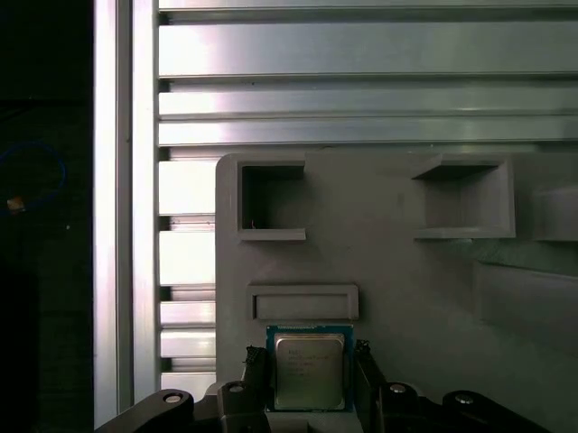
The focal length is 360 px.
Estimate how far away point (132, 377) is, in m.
0.202
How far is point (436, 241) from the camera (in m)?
0.196
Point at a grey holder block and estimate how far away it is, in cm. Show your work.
Position in the image: (328, 301)
Endpoints: (247, 302), (358, 302)
Span in the image = 358 - 247 = 111 px
Physical span: about 5.7 cm
Depth = focal length * physical span / span in the image = 360 * 5.7 / 111 = 18.5 cm
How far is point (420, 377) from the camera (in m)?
0.193
